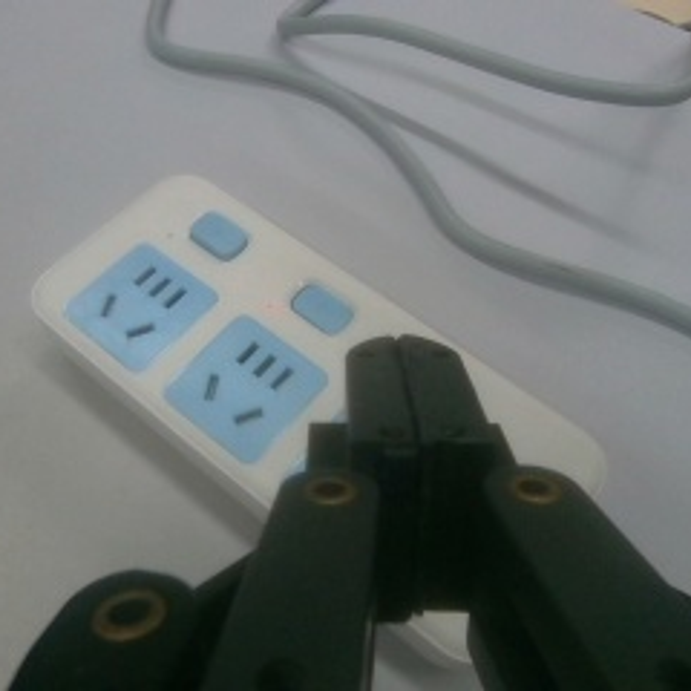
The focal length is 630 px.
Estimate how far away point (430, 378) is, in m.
0.097
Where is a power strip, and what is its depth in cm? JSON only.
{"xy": [205, 346], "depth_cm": 17.9}
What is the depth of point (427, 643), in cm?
16.1
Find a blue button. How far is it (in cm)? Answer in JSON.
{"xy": [321, 306], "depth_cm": 18.7}
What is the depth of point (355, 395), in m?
0.092
